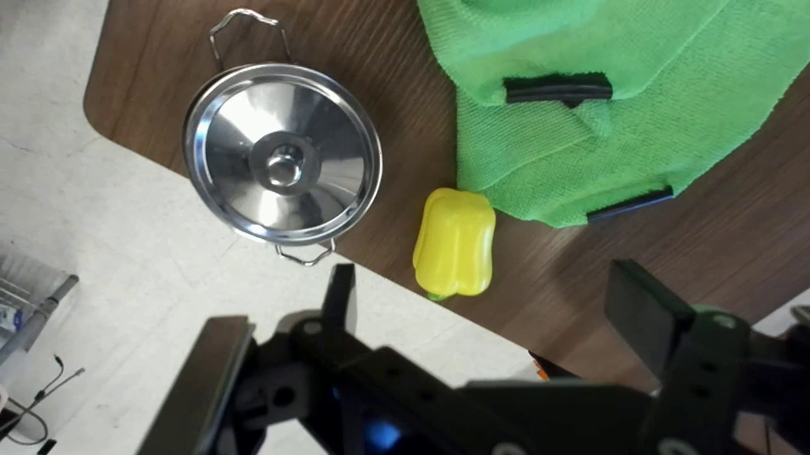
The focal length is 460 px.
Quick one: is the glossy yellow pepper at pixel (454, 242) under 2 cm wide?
no

